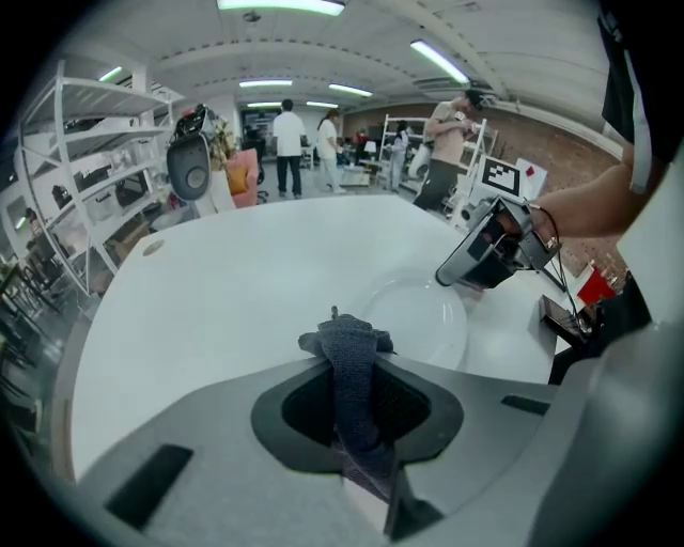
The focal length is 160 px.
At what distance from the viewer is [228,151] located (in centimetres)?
96.9

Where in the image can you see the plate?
(421, 322)

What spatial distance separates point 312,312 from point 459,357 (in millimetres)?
171

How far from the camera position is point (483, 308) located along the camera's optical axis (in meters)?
0.213

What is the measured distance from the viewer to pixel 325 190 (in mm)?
3323

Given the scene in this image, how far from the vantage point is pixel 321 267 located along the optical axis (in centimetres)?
24.3

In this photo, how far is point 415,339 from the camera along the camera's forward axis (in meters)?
0.164

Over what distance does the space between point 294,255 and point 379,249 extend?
0.153 meters

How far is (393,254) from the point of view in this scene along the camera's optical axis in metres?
0.290

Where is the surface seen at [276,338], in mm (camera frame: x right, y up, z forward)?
(-76, -69, 158)

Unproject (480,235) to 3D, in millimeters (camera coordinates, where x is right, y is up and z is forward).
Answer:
(166, 47, 167)

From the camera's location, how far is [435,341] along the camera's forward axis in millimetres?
160

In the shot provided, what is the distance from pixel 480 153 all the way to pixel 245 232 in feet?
14.399

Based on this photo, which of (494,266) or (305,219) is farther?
(305,219)

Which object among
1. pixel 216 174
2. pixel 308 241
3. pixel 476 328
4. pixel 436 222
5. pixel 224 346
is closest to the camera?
pixel 224 346

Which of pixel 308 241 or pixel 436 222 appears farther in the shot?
pixel 436 222

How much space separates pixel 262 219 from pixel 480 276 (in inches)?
16.88

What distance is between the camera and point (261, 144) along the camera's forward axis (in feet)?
6.604
